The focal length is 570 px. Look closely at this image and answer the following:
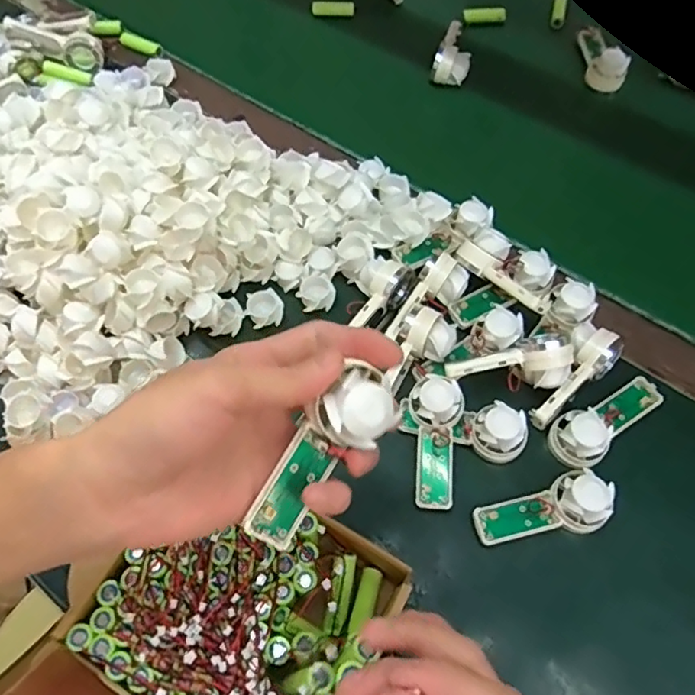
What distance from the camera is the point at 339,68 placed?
0.696m

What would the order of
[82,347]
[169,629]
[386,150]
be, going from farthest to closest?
1. [386,150]
2. [82,347]
3. [169,629]

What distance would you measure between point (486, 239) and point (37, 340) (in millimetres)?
357

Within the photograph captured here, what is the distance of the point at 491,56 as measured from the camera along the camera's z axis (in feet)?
2.121

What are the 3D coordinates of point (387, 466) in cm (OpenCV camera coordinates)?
(2.9, 8.6, 41.7)

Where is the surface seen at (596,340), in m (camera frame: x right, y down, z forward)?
(0.183, -0.005, 0.419)

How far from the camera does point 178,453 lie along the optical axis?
231 millimetres

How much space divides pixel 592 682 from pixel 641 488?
0.157 meters

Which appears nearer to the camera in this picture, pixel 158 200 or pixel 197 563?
pixel 197 563

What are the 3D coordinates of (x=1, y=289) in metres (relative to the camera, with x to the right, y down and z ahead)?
(-0.270, -0.045, 0.447)

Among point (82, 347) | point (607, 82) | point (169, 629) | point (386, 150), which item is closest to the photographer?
point (169, 629)

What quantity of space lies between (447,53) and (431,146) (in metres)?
0.146

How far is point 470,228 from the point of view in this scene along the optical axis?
1.592ft

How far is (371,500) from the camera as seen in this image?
413 millimetres

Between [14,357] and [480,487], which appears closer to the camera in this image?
[480,487]

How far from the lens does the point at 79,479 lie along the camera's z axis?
23.0 centimetres

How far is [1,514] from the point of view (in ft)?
0.763

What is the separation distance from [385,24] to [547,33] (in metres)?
0.187

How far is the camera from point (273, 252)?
0.468 m

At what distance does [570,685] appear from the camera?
0.350m

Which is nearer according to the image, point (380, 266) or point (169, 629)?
point (169, 629)

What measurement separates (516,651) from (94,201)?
43.5cm

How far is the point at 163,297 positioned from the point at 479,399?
0.246m
